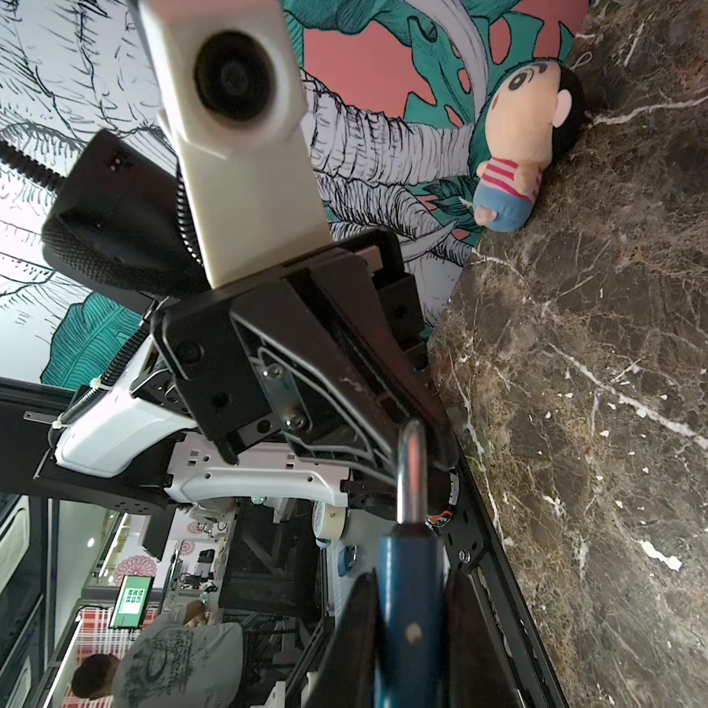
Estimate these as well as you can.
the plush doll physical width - 9cm.
